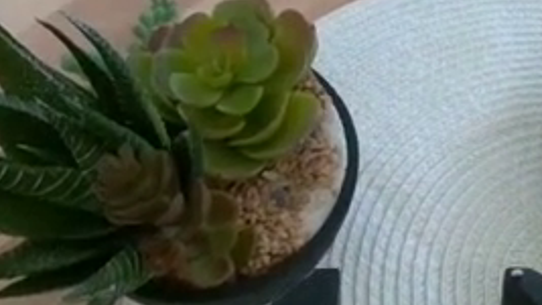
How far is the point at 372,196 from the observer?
27.9 centimetres

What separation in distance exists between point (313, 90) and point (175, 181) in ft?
0.249

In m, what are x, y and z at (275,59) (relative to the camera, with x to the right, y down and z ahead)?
(0.002, -0.030, 0.218)

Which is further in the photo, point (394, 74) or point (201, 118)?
point (394, 74)

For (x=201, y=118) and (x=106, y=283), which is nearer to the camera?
(x=106, y=283)

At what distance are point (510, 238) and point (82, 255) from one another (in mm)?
169

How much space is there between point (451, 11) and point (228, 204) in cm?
19.1

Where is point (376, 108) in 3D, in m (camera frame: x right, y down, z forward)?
(0.049, -0.020, 0.303)

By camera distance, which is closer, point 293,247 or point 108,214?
point 108,214

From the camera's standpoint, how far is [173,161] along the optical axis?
0.573 feet

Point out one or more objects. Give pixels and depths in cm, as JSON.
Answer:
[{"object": "round woven mat", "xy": [478, 137], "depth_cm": 29.1}]

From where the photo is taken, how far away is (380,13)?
0.336 metres

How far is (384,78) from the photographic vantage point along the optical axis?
12.30 inches

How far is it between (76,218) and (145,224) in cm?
1.8

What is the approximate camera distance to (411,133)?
295 mm

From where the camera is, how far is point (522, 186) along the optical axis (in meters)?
0.276

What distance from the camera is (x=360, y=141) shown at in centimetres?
29.5

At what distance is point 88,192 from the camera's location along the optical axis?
0.172m
